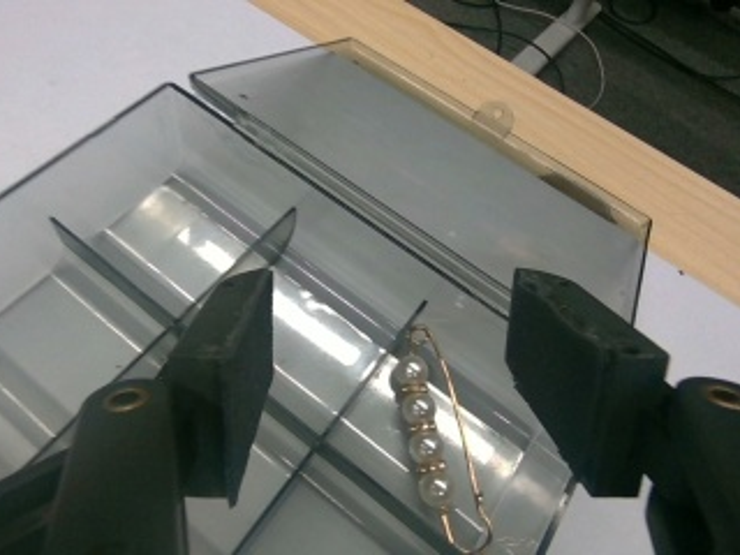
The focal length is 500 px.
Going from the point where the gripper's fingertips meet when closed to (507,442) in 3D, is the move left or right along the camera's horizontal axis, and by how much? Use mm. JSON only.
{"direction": "right", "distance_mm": 45}

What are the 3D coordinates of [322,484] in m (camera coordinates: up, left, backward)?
(-0.067, 0.015, -0.162)

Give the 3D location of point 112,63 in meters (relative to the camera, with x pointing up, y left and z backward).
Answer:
(0.104, 0.125, -0.237)

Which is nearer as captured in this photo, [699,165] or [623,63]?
[699,165]

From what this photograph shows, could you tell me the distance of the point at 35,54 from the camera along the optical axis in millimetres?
231

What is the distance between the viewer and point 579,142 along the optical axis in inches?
11.70

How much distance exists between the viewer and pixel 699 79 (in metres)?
1.404

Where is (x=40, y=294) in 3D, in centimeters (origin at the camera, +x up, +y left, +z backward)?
(-0.6, 12.0, -17.6)

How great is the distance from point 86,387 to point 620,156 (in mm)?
297

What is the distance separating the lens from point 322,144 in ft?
0.644

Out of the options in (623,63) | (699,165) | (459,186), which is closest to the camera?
(459,186)

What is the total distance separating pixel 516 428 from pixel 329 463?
0.227ft

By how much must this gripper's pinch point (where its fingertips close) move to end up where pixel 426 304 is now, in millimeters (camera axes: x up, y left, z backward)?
(-3, -16, -60)

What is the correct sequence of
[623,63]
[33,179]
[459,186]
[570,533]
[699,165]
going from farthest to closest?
[623,63] > [699,165] > [459,186] > [570,533] > [33,179]

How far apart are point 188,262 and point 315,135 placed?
0.070 meters

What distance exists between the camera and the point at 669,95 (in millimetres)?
1347

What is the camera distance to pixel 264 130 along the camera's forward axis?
17.2 centimetres

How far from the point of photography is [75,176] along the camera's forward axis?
0.164 m

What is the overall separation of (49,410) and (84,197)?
0.073 meters

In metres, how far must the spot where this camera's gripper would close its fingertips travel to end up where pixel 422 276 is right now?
0.060

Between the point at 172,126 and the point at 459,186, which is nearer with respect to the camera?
the point at 172,126

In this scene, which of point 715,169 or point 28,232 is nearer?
point 28,232

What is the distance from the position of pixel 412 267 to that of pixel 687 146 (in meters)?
1.375

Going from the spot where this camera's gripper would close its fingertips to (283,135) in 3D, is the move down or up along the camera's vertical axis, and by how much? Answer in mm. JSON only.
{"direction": "up", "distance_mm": 58}

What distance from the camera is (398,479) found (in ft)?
0.540

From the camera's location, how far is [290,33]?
26.9 cm

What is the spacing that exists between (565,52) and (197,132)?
141.8 cm
